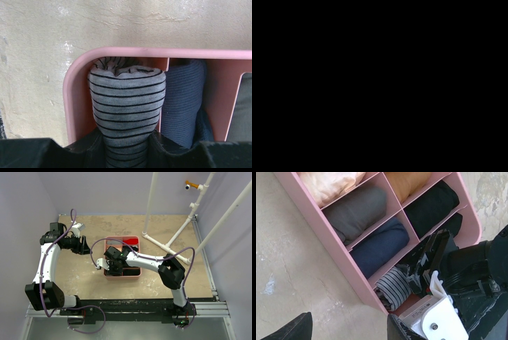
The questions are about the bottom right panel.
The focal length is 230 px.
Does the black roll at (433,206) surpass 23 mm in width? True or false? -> True
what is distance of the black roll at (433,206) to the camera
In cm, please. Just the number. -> 35.1
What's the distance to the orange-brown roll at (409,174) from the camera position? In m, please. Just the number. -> 0.341
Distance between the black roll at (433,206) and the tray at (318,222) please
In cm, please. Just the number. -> 18.6
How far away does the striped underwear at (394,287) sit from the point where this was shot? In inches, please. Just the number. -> 11.9
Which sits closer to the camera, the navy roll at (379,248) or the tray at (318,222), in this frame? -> tray
